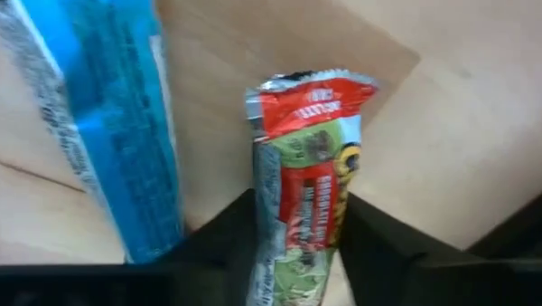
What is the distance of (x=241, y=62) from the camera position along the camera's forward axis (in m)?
0.08

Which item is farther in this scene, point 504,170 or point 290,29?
point 504,170

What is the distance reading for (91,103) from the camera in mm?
63

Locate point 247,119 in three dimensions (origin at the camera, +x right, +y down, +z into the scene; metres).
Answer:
(-0.008, -0.011, 0.094)

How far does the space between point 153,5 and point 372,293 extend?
3.53 inches

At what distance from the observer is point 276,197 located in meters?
0.08

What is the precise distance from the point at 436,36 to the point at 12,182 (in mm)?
146

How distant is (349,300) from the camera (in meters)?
0.15

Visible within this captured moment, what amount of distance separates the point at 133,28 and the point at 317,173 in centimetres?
5.5

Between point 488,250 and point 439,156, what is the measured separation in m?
0.06

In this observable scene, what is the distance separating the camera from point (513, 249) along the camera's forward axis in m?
0.11

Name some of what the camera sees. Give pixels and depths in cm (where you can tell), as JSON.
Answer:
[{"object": "blue-wrapped bar", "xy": [104, 109], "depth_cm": 6.5}, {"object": "red band", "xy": [300, 187]}]

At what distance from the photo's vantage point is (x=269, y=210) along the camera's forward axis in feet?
0.28

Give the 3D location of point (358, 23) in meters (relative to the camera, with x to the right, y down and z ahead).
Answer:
(0.023, -0.035, 0.079)

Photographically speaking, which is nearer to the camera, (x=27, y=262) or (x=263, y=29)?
(x=263, y=29)

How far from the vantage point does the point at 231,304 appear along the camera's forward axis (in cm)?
6.5

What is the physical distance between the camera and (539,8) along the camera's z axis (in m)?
0.08

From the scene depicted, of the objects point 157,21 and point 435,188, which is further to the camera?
point 435,188
